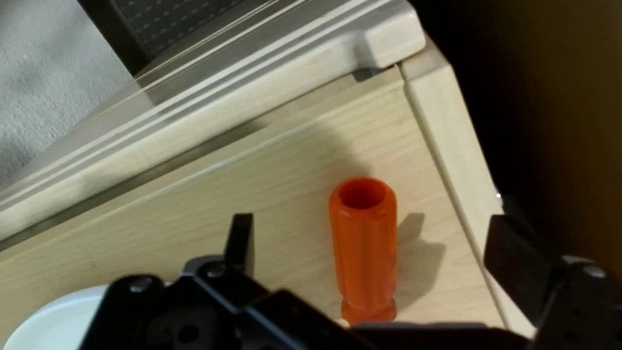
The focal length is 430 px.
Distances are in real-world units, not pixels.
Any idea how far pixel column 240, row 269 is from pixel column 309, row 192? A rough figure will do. 0.09 m
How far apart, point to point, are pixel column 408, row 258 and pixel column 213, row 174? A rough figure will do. 0.11 m
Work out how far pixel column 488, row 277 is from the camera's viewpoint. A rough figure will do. 0.22 m
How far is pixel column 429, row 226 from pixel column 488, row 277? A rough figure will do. 0.04 m
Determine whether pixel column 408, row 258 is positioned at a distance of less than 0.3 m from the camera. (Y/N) Y
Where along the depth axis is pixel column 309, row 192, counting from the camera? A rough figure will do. 0.21 m
